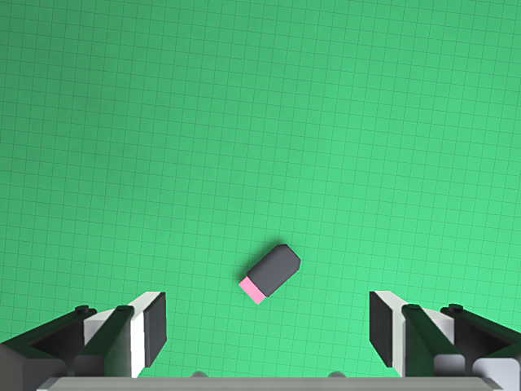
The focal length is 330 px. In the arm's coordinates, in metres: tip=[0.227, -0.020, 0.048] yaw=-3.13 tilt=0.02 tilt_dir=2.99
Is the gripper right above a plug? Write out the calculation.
Plug: pixel (270, 273)
Where the gripper would land: (264, 252)
Gap right in the picture: about 0.005 m
Gap up in the picture: about -0.013 m
Picture right, in the arm's axes = (cos(yaw), sin(yaw)) = (cos(-3.13), sin(-3.13)) = (-1.000, -0.012)
Picture up, in the arm's axes = (-sin(yaw), cos(yaw)) = (0.012, -1.000)
Move = gap right * picture right + gap up * picture up = 0.005 * (-1.000, -0.012) + (-0.013) * (0.012, -1.000) = (-0.005, 0.013) m
Target = tip + move = (0.227, -0.020) + (-0.005, 0.013) = (0.222, -0.007) m
Distance to move = sqrt((-0.005)^2 + 0.013^2) = 0.014 m
Lined up (within 0.02 m)? 0.014 < 0.02, so yes
